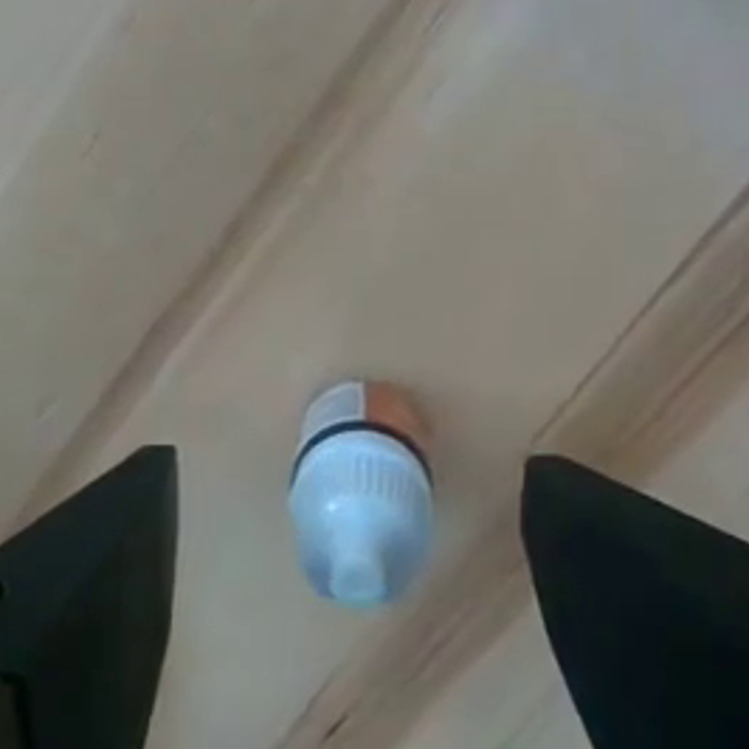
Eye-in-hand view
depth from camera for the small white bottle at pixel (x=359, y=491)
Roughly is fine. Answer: ~11cm
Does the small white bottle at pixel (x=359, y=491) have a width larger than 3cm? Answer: No
